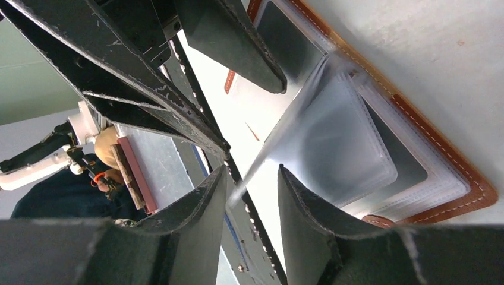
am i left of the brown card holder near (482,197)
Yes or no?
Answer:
Yes.
